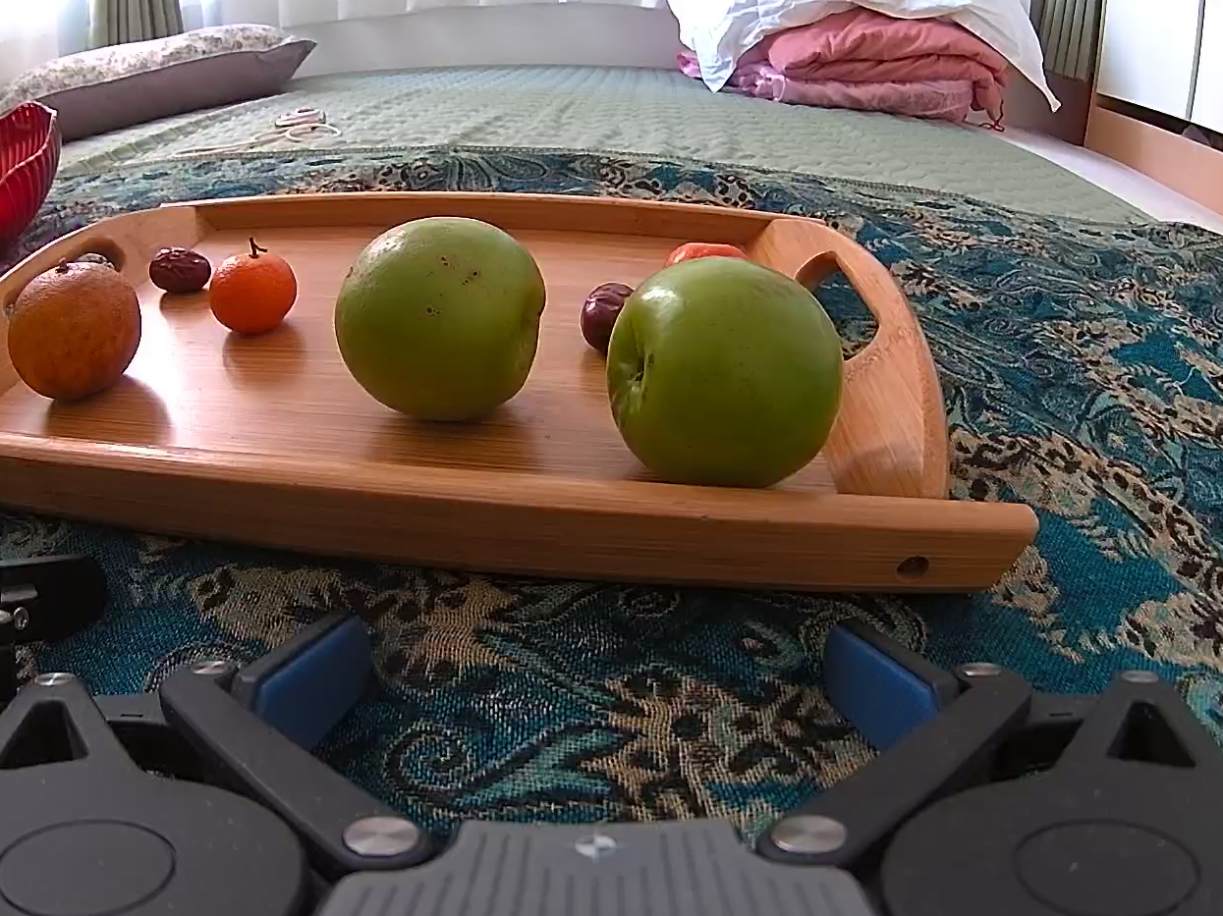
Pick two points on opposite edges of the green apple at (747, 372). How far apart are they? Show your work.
Real span ≈ 5.7 cm
Opposite edges: (606, 372), (842, 372)
Apparent span = 842 - 606 = 236 px
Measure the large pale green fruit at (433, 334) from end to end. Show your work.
Real span ≈ 5.7 cm
Opposite edges: (418, 419), (456, 217)
Apparent span = sqrt((456 - 418)^2 + (419 - 217)^2) = 206 px
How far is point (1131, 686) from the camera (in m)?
0.072
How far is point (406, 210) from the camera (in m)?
0.366
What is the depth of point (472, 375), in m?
0.188
